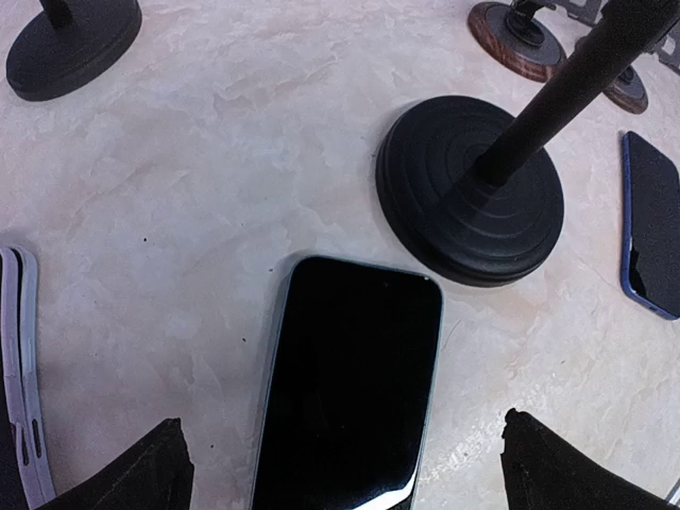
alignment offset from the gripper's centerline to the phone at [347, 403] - right: 2 millimeters, then down: 36 millimeters
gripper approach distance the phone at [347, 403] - 46 millimeters
